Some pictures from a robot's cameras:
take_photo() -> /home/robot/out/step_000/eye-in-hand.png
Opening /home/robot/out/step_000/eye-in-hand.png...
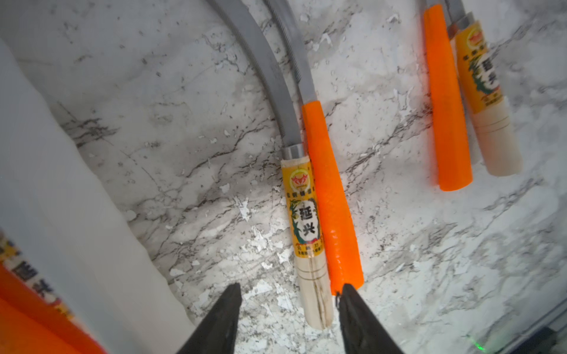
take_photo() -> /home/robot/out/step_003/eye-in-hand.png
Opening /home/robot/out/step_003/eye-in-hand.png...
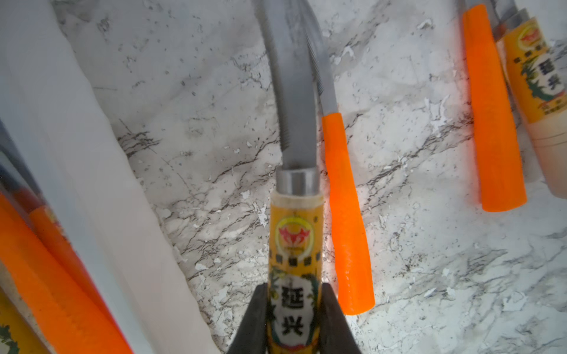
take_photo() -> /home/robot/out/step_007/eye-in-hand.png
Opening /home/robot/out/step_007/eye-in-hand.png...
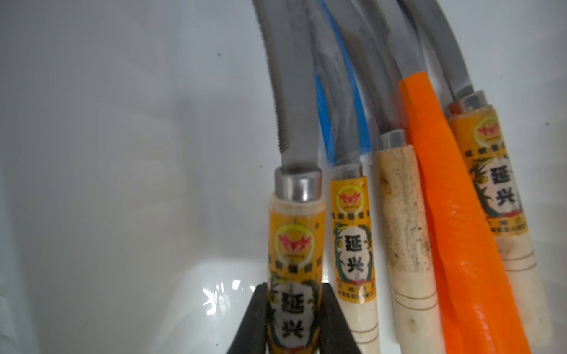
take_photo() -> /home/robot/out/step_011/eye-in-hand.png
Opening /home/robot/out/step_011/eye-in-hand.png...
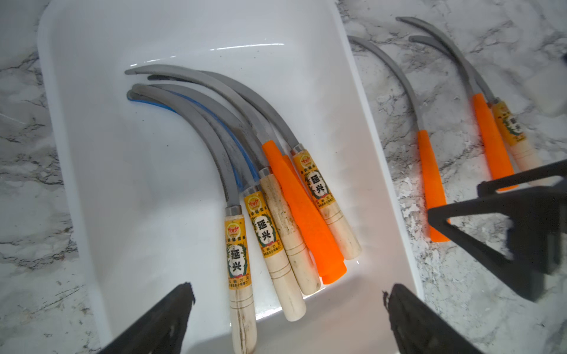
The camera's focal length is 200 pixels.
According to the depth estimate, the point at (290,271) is twenty-one centimetres from the camera.
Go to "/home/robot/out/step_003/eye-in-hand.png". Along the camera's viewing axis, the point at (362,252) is fifteen centimetres out.
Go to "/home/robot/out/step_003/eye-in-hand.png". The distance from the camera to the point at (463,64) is sixteen centimetres.
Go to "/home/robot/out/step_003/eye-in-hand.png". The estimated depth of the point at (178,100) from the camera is fourteen centimetres.
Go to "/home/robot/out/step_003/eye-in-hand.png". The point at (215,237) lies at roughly sixteen centimetres from the camera.
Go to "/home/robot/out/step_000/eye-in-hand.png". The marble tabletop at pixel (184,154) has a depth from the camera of thirteen centimetres.
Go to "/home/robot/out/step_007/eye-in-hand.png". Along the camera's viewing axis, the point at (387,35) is ten centimetres out.
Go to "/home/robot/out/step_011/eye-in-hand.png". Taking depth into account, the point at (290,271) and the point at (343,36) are twenty-three centimetres apart.
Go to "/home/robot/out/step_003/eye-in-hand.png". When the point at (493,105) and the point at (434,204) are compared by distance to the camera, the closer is the point at (493,105).
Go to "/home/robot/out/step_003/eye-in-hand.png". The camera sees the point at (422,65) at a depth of fifteen centimetres.
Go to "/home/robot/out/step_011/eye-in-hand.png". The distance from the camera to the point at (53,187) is nineteen centimetres.
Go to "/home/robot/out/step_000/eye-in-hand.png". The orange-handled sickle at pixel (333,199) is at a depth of fifteen centimetres.
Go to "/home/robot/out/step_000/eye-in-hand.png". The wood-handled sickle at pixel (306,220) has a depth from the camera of fourteen centimetres.
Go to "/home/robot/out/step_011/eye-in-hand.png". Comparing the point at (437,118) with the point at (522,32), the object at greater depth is the point at (522,32).
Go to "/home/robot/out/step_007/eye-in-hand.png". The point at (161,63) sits eleven centimetres from the camera.
